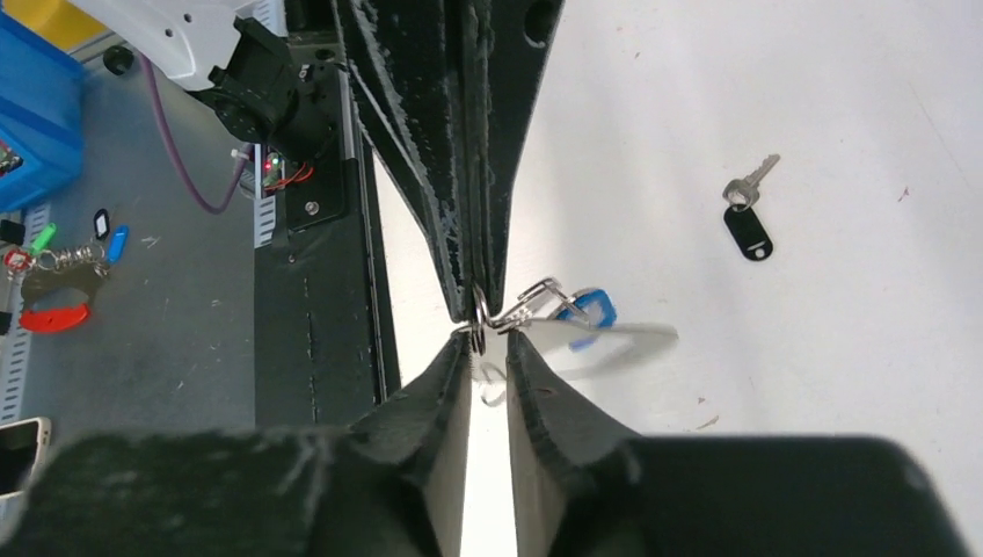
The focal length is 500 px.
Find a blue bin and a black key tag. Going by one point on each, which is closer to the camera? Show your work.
Blue bin: pixel (42, 74), depth ~ 65.4 cm
Black key tag: pixel (742, 221), depth ~ 37.8 cm
Compare the depths: 37.8 < 65.4
Closer to the camera: black key tag
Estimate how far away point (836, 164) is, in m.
0.372
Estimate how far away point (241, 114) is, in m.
0.443
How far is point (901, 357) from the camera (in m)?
0.327
